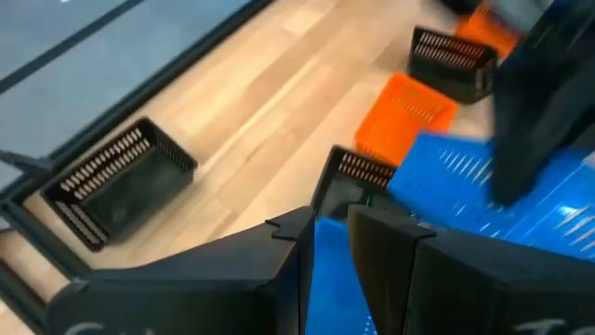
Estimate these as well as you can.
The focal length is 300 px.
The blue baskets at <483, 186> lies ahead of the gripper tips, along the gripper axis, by 7.7 cm.
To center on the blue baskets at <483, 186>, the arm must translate right.
